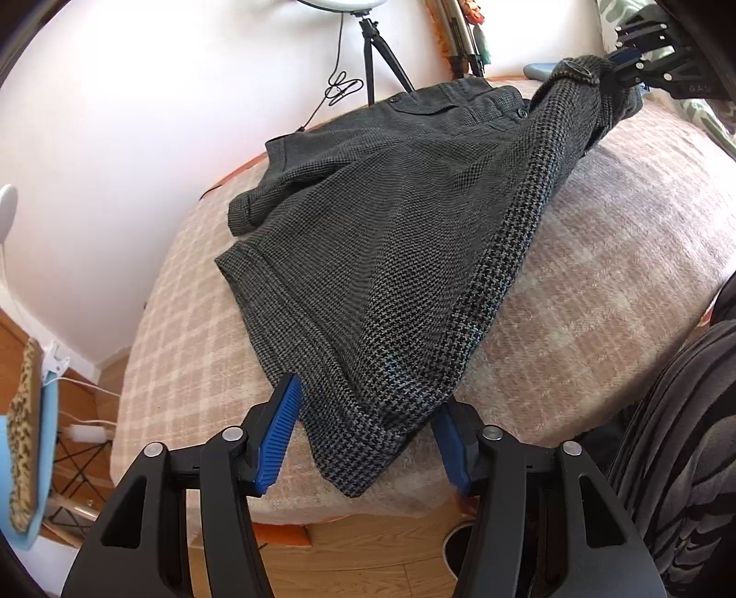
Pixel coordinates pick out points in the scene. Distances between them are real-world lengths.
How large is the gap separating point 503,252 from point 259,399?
0.159 metres

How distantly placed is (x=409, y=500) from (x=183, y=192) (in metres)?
0.759

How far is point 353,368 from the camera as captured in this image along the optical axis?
0.391ft

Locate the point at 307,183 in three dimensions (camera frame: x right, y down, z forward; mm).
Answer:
(-55, -120, 259)

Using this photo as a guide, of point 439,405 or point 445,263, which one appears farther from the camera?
point 445,263

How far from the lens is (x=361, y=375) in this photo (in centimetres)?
11.3

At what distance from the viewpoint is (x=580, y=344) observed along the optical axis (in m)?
0.113

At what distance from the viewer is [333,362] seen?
0.445ft

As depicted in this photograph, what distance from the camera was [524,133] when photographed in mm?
102

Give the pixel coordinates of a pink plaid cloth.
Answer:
(621,276)

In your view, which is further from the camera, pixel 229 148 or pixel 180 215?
pixel 180 215

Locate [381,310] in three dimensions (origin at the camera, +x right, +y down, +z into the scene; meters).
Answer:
(0.008, 0.002, 0.125)

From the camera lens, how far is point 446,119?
0.853 feet

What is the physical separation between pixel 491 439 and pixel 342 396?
0.219 ft

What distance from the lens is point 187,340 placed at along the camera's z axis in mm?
233

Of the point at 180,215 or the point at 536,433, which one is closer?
the point at 536,433

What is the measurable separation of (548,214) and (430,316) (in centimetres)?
13.8

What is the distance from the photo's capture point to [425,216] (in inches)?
6.36
